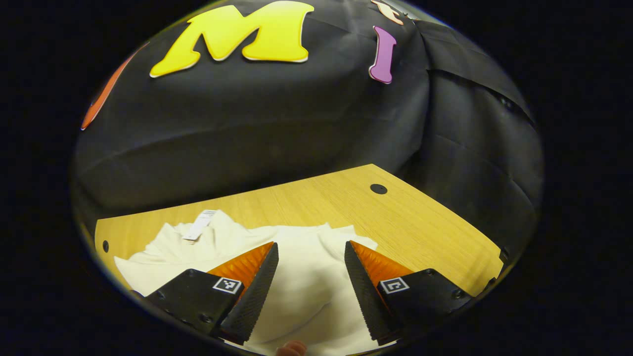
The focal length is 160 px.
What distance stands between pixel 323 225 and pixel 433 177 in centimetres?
62.8

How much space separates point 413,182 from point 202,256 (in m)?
0.845

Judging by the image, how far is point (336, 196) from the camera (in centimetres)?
36.7

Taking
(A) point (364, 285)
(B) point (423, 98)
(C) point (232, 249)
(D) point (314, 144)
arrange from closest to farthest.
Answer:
1. (A) point (364, 285)
2. (C) point (232, 249)
3. (D) point (314, 144)
4. (B) point (423, 98)

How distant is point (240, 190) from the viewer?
0.365 metres

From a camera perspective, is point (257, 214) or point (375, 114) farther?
point (375, 114)

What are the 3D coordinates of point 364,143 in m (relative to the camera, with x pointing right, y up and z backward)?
(0.164, 0.143, -0.504)

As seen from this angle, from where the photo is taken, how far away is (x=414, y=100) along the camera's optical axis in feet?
1.658

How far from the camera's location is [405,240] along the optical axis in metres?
0.254

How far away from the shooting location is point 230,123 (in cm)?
26.8

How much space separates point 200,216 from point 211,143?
0.548 ft

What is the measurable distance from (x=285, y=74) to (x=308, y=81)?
0.188 feet

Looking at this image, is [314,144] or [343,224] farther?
[314,144]

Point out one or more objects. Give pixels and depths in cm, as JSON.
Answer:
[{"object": "cream sweatshirt", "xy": [296, 276], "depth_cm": 17.7}]

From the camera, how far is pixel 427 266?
7.58 inches

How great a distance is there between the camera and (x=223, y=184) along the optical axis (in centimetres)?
33.2

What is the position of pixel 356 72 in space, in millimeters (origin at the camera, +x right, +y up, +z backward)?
(112, 339, -329)

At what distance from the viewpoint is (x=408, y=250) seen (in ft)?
0.750
